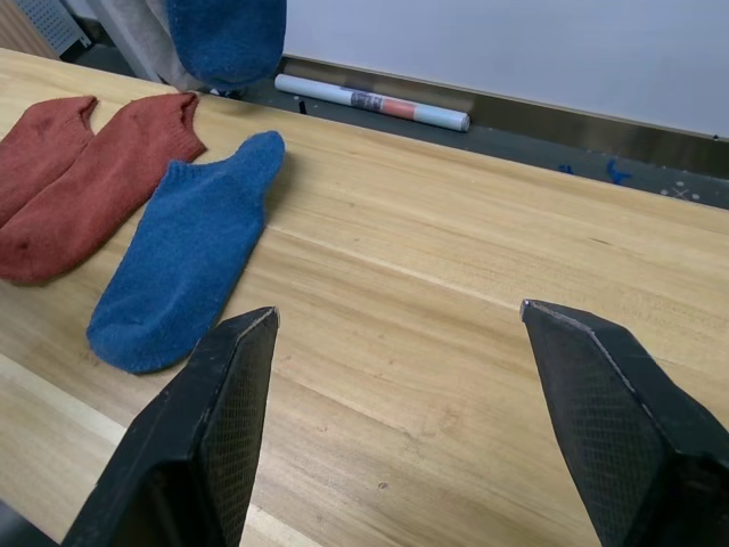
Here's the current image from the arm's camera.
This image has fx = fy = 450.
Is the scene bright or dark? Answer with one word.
Bright
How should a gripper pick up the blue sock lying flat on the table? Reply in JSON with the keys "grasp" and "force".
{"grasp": "pinch a fold of the fabric from above", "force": "gentle"}
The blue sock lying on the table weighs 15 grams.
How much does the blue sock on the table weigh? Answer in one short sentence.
The blue sock on the table weighs 15 grams.
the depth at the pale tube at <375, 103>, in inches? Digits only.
52.1
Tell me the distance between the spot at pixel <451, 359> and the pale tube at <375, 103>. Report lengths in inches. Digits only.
48.5
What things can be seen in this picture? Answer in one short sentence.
There are red, blue and grey socks, a wooden table, a pale tube and two black gripper fingers.
